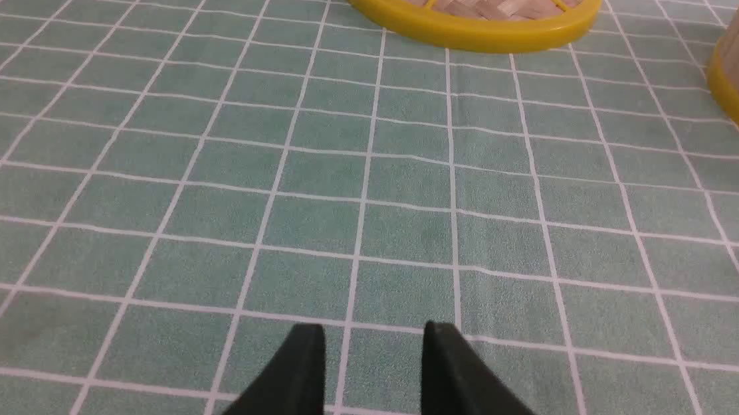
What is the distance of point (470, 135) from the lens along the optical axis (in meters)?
0.368

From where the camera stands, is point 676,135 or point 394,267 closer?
point 394,267

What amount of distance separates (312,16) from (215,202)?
0.696ft

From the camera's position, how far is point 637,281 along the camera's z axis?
0.967ft

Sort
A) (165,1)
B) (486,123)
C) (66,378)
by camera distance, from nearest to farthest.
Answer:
(66,378) < (486,123) < (165,1)

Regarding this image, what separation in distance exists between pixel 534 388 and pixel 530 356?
0.015 meters

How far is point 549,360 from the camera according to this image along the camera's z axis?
0.257m

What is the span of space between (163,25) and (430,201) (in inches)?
9.71

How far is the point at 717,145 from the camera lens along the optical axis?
1.268 feet

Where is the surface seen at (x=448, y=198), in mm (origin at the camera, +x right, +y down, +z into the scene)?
(42, -5, 324)

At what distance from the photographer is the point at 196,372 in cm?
23.5

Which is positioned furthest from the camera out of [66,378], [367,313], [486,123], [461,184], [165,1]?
[165,1]

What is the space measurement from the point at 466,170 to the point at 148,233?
0.174 meters

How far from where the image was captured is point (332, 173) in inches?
13.00

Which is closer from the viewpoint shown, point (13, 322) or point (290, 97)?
point (13, 322)

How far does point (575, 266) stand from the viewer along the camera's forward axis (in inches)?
11.73

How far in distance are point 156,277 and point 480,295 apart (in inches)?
5.79

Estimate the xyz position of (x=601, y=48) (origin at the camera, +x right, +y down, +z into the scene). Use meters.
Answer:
(0.176, -0.122, 0.466)

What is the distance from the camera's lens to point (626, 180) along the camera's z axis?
0.351 metres

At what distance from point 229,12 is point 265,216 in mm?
221

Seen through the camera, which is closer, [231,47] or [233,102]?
[233,102]

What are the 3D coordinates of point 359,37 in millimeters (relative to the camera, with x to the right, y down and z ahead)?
(-8, -125, 442)

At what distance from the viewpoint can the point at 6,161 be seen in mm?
313
